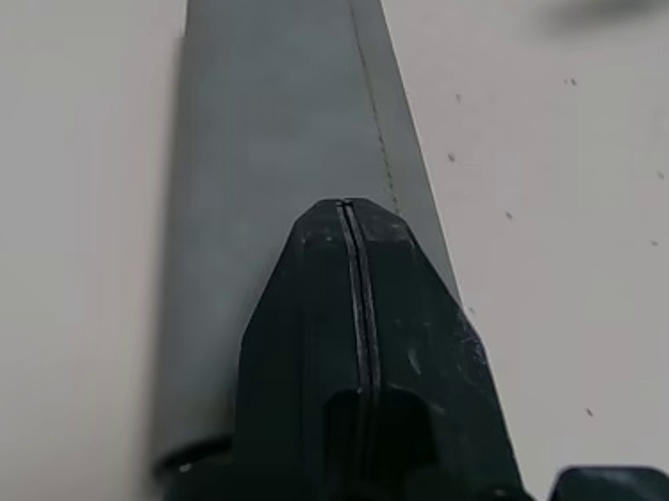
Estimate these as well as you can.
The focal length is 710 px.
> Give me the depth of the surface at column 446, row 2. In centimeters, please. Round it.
25cm
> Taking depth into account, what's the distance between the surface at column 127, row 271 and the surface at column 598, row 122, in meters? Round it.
0.14m
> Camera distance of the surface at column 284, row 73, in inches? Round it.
6in
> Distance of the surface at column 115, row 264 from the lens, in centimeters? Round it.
17cm
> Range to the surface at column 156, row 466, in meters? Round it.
0.13m
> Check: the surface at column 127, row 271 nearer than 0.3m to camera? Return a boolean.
True
